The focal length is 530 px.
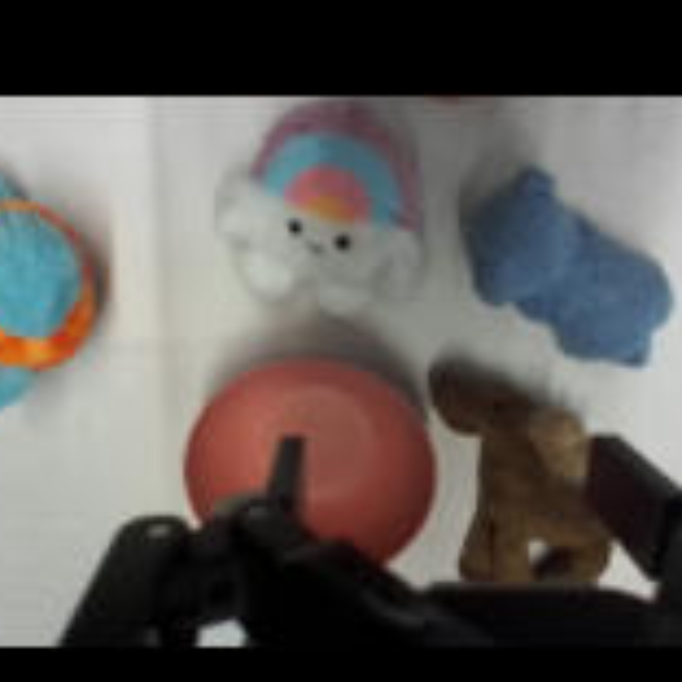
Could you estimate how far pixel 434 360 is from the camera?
0.40m

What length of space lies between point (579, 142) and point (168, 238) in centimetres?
29.1

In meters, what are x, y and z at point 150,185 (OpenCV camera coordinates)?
(-0.131, -0.107, 0.379)

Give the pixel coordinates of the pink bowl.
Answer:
(312, 456)

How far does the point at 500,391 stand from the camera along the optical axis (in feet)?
1.21

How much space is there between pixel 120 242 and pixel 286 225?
14.1 centimetres

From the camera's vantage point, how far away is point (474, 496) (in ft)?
1.42

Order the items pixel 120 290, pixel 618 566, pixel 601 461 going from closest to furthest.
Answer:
pixel 601 461, pixel 120 290, pixel 618 566

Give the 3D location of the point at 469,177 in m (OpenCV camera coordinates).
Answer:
(0.088, -0.112, 0.368)

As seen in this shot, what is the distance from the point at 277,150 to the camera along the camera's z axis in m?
0.32

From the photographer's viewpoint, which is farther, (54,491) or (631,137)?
(54,491)

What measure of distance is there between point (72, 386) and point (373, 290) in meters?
0.26

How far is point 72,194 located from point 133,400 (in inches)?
6.16

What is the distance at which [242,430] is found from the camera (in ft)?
1.32

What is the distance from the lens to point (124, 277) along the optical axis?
1.305 feet

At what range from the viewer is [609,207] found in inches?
14.57

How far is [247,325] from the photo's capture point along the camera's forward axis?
403 millimetres
